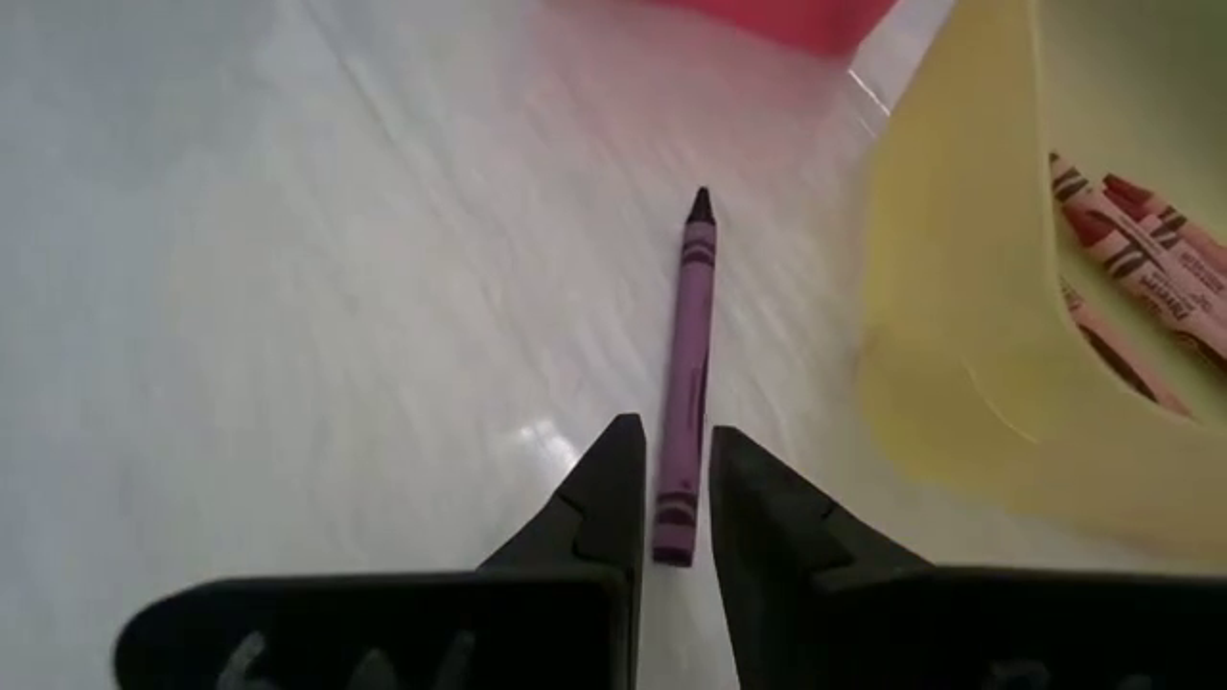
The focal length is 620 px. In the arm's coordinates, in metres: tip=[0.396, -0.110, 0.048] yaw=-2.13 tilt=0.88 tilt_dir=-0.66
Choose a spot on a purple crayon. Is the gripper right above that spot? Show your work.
Purple crayon: pixel (683, 365)
Where the gripper would land: (659, 486)
Gap right in the image ≈ 0.005 m
Gap up in the image ≈ 0.027 m
Image right, in the arm's axes = (cos(yaw), sin(yaw)) = (cos(-2.13), sin(-2.13)) = (-0.531, -0.848)
Image up, in the arm's axes = (-sin(yaw), cos(yaw)) = (0.848, -0.531)
Move = gap right × image right + gap up × image up = 0.005 × (-0.531, -0.848) + 0.027 × (0.848, -0.531) = (0.020, -0.019) m
Goal = tip + move = (0.396, -0.110) + (0.020, -0.019) = (0.416, -0.129) m
Length of the move = √(0.020² + (-0.019)²) = 0.028 m
Lined up (within 0.02 m)? 0.028 ≥ 0.02, so no
